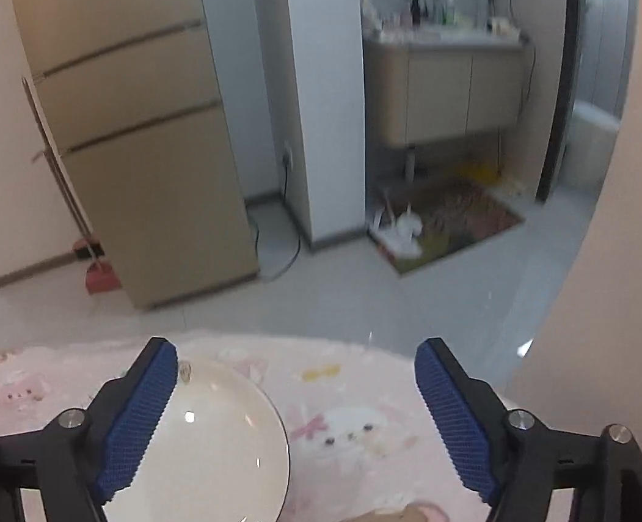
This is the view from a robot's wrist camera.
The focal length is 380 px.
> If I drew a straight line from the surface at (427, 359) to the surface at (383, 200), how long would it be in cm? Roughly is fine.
172 cm
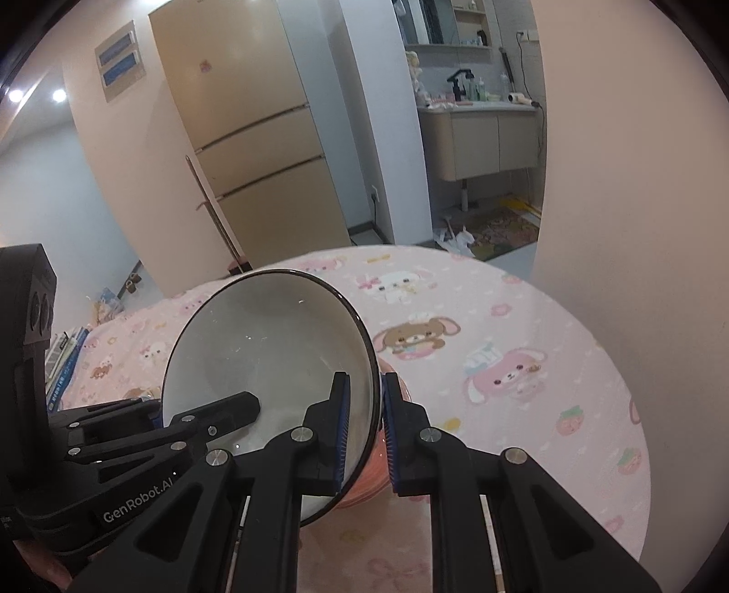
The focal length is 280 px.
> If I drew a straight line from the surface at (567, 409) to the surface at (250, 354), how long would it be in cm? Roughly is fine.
26 cm
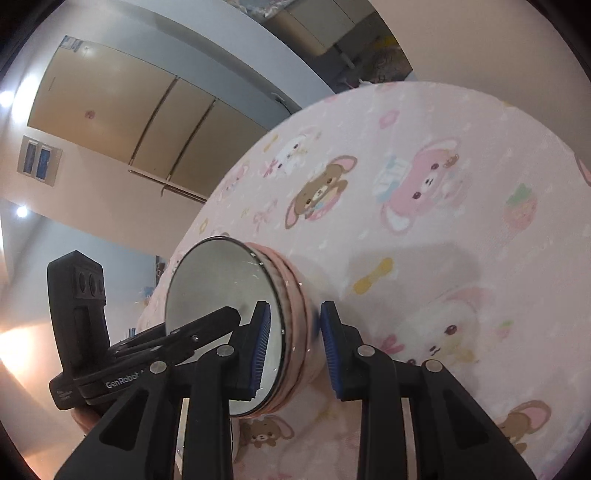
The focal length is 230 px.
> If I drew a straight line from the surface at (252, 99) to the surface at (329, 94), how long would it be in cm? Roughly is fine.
58 cm
